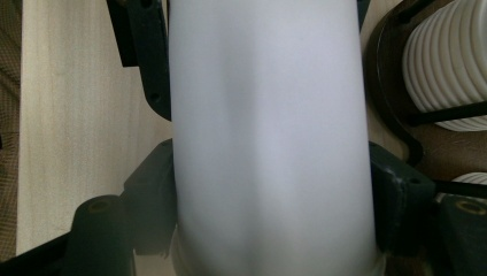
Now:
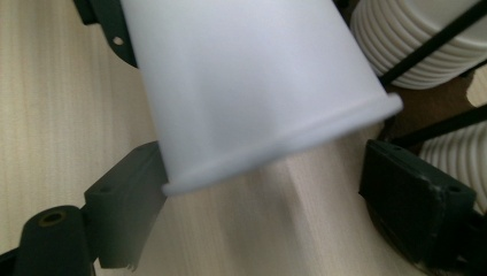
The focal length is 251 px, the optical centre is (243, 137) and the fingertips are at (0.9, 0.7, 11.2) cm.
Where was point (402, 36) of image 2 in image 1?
[463, 85]
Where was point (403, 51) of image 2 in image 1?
[458, 98]
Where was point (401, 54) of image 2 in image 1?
[454, 100]
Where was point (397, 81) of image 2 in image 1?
[439, 120]
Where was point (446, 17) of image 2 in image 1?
out of view
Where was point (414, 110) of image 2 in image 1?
[444, 152]
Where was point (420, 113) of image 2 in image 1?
[449, 155]
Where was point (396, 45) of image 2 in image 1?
[453, 91]
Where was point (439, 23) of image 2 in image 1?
out of view
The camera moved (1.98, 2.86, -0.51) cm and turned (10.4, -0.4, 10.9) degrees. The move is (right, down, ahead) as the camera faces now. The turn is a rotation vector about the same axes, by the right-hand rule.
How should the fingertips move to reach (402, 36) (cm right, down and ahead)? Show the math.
In image 1: (463, 85)
Lens distortion: small
With the camera's turn undone = (463, 85) rotated by (-10.4, 0.4, -10.9) degrees = (449, 92)
Shift in y = 92 - 36 = 56 px
Pixels from centre = 92 - 137 = -45 px
Depth = (focal length * move down - pixels from centre * move ahead) / shift = (251 * 2.86 - (-45) * (-0.51)) / 56 = (717.86 - 22.95) / 56 = 694.91 / 56 = 12.4 cm
Right of the camera: about 8.0 cm
Down from the camera: about -5.1 cm
Offset = (right, down, depth) - fingertips = (8.0, -5.1, 12.4) - (0.9, 0.7, 11.2) = (7.1, -5.8, 1.2) cm
Would the fingertips close on that exact spot? no
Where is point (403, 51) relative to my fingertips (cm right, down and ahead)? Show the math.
In image 1: (458, 98)
Lens distortion: small
With the camera's turn undone = (458, 98) rotated by (-10.4, 0.4, -10.9) degrees = (449, 104)
Shift in y = 104 - 51 = 53 px
Pixels from centre = 104 - 137 = -33 px
Depth = (focal length * move down - pixels from centre * move ahead) / shift = (251 * 2.86 - (-33) * (-0.51)) / 53 = (717.86 - 16.83) / 53 = 701.03 / 53 = 13.2 cm
Right of the camera: about 8.6 cm
Down from the camera: about -4.6 cm
Offset = (right, down, depth) - fingertips = (8.6, -4.6, 13.2) - (0.9, 0.7, 11.2) = (7.7, -5.3, 2.0) cm
Would the fingertips close on that exact spot? no
